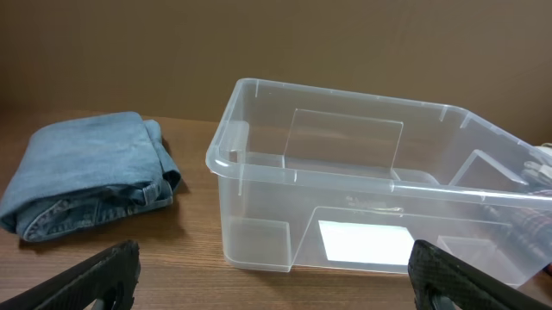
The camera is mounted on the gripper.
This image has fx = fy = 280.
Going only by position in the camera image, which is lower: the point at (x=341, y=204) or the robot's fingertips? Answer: In the camera image, the robot's fingertips appear lower than the point at (x=341, y=204).
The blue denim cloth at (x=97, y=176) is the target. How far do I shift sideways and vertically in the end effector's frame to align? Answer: In the end effector's frame, pointing the fingers straight at the blue denim cloth at (x=97, y=176) calls for a shift of 18.9 centimetres left and 7.6 centimetres down.
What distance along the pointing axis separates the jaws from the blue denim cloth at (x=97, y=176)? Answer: For the fingertips to be even with the blue denim cloth at (x=97, y=176), the arm must advance 18.2 centimetres.
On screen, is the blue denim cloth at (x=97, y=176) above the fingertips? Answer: Yes.
